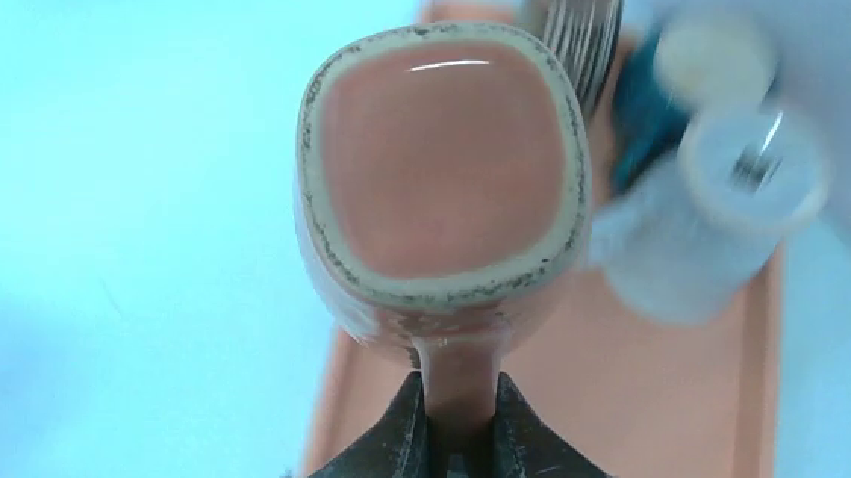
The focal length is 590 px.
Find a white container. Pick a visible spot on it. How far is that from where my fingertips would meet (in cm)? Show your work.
Where the fingertips would meet: pixel (461, 384), depth ≈ 14.9 cm
White container: pixel (706, 215), depth ≈ 24.5 cm
Ahead = object depth - fingertip depth = 24.5 - 14.9 = 9.6 cm
Right of the fingertips ≈ 10.1 cm
Down from the fingertips ≈ -5.9 cm
Distance = √(ahead² + right² + down²) = √(9.6² + 10.1² + (-5.9)²) = 15.1 cm
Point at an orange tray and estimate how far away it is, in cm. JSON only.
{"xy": [668, 407], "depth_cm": 31.4}
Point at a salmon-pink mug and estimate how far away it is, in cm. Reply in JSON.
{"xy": [444, 198], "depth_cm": 9.6}
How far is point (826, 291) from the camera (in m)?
0.349
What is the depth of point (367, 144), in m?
0.097
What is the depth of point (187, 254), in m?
0.335
